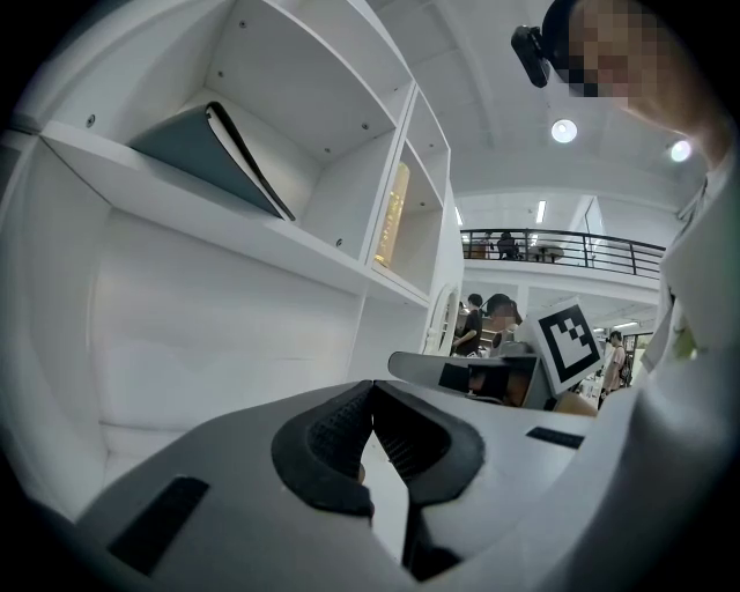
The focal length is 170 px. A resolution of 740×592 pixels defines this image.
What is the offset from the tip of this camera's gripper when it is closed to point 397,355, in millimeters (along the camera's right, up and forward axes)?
(15, -1, 40)

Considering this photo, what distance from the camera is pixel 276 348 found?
0.389 m

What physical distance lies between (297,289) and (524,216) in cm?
536.7

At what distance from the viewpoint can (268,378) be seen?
0.374m

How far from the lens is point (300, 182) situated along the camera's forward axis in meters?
0.383

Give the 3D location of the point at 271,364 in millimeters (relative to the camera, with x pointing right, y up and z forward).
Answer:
(-245, -171, 378)

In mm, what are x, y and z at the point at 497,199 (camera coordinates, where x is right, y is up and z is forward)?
(3230, 2449, 3552)

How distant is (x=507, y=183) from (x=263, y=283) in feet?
16.587

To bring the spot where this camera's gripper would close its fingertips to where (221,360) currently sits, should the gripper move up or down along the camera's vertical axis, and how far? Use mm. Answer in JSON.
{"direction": "down", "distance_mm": 83}

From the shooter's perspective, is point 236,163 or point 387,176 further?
point 387,176

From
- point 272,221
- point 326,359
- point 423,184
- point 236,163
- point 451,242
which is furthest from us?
point 451,242

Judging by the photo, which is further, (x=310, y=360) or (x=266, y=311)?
(x=310, y=360)

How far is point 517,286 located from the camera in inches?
123.61

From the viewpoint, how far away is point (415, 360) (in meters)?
0.141

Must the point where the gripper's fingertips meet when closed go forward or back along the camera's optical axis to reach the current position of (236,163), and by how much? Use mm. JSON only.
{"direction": "back", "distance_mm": 35}

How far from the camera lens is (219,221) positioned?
0.140 meters

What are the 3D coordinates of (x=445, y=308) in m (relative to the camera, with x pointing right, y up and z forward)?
(0.599, -0.104, 1.336)

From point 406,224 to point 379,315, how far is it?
317 millimetres

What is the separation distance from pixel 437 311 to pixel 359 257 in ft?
3.716

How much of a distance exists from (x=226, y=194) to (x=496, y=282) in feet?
14.339

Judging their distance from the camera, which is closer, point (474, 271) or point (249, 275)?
point (249, 275)

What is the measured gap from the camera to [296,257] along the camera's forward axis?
236mm

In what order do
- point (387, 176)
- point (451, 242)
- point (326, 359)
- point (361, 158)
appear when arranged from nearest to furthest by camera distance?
1. point (387, 176)
2. point (361, 158)
3. point (326, 359)
4. point (451, 242)

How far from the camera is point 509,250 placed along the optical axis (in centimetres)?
358.9

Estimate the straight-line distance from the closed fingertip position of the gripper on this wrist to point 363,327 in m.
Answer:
0.482

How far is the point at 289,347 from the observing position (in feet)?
1.364

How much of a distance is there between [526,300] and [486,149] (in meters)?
3.326
